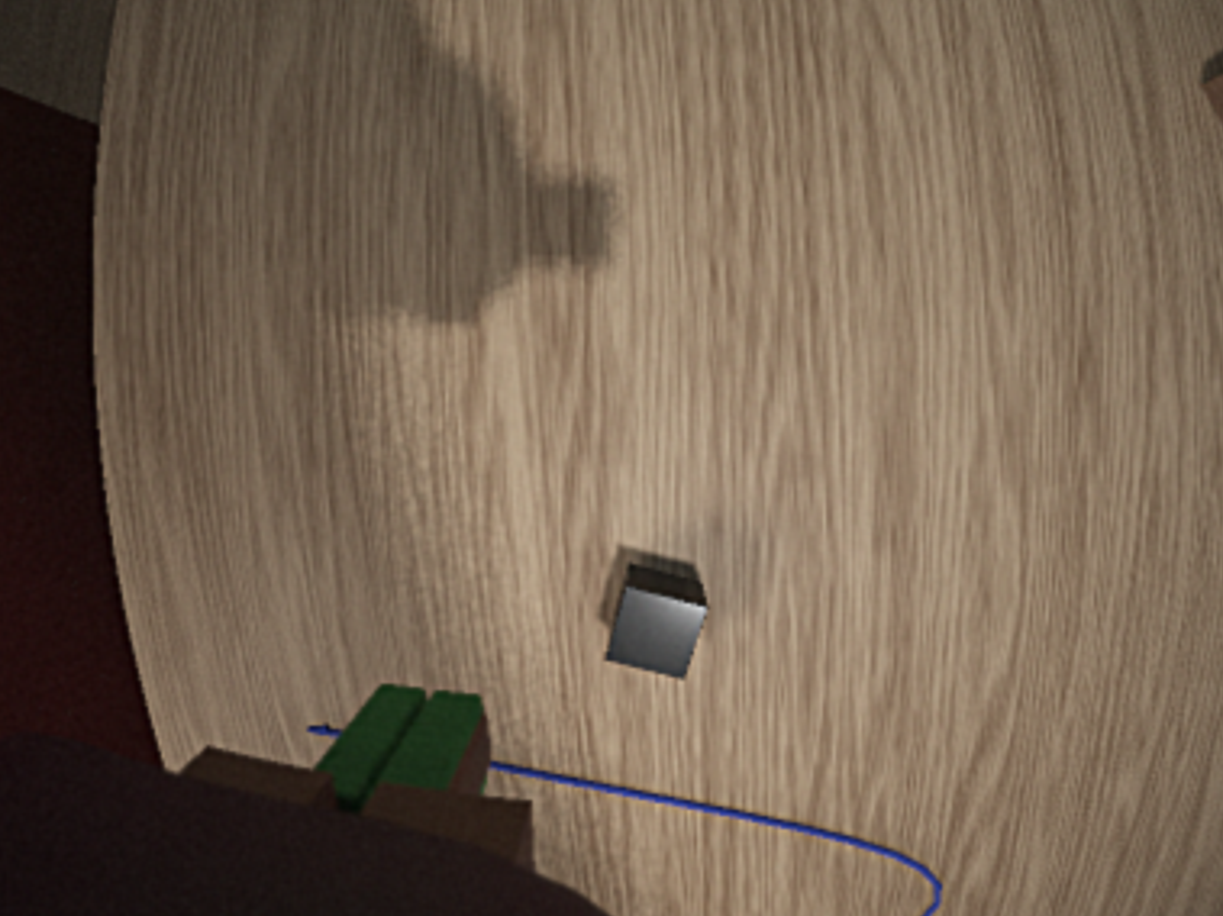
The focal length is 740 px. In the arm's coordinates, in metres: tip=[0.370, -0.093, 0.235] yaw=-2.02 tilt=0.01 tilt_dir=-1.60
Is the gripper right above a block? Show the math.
Block: pixel (656, 620)
Going straight down, the gripper lands at: (567, 494)
Offset right in the picture: about 0.037 m
Offset up in the picture: about -0.040 m
Picture right, in the arm's axes = (cos(yaw), sin(yaw)) = (cos(-2.02), sin(-2.02)) = (-0.434, -0.901)
Picture up, in the arm's axes = (-sin(yaw), cos(yaw)) = (0.901, -0.434)
Move = offset right * picture right + offset up * picture up = 0.037 * (-0.434, -0.901) + (-0.040) * (0.901, -0.434) = (-0.052, -0.016) m
Target = tip + move = (0.370, -0.093) + (-0.052, -0.016) = (0.318, -0.109) m
Distance to move = sqrt((-0.052)^2 + (-0.016)^2) = 0.054 m
Lined up (within 0.02 m)? 0.054 >= 0.02, so no
